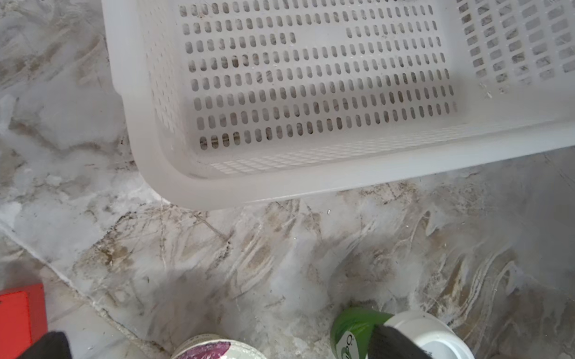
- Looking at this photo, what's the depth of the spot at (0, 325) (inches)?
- It's 6.5 in away.
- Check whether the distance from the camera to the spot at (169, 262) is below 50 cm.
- Yes.
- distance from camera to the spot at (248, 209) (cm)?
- The depth is 25.9 cm.
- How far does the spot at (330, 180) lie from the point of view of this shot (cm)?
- That's 16.9 cm.
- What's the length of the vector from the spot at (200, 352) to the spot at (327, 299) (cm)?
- 12.3 cm or so.
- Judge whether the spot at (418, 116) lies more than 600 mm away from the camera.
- No.
